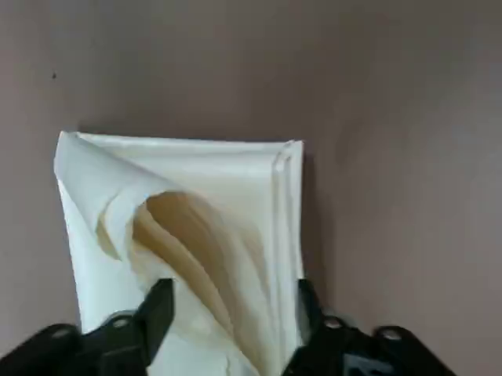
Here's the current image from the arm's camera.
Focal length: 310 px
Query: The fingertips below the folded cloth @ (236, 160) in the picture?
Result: Yes.
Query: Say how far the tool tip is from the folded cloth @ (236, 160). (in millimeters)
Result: Distance is 94 millimetres.
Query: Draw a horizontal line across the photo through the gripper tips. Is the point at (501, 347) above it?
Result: No.
